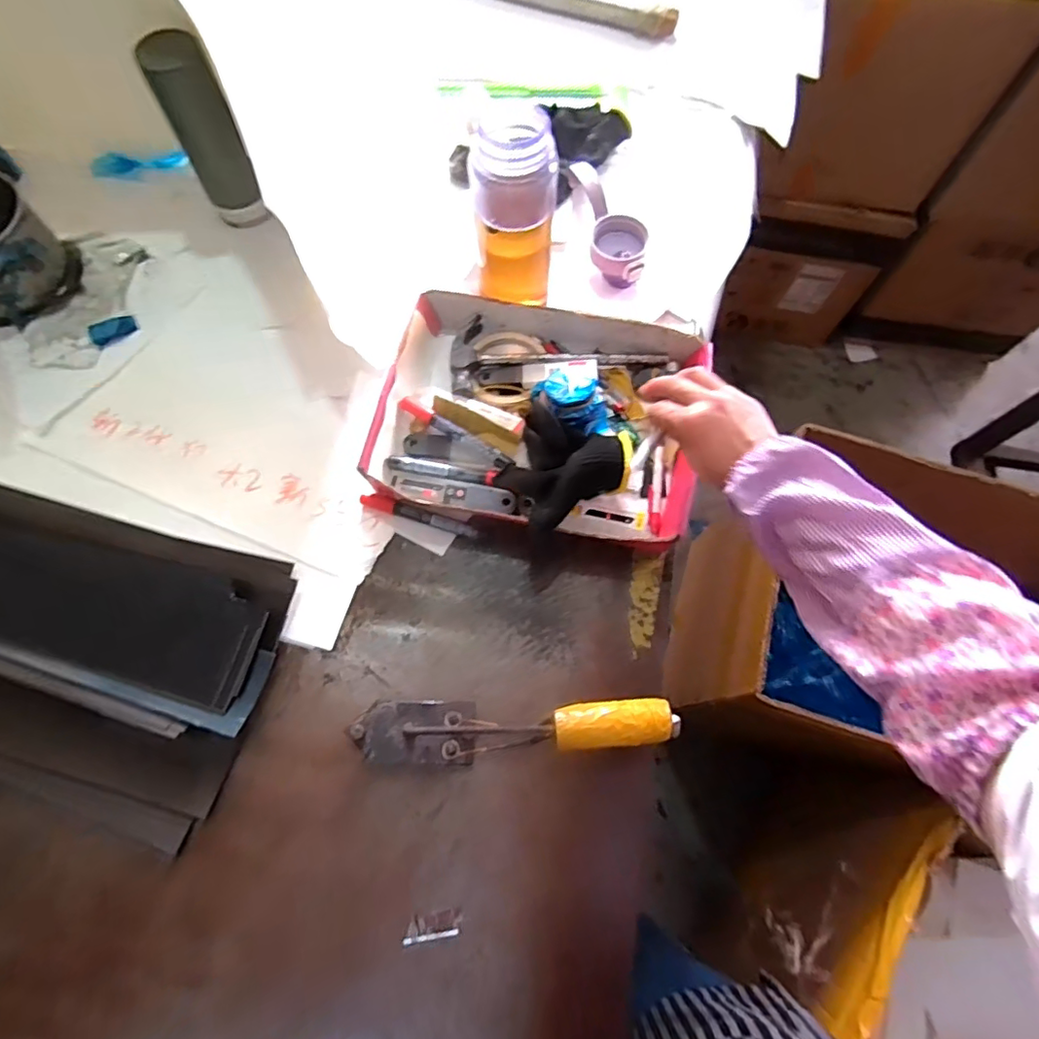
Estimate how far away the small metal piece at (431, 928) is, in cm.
45.9
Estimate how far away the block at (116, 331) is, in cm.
65.1
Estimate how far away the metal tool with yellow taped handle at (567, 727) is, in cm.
48.9
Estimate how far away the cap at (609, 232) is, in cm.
67.3
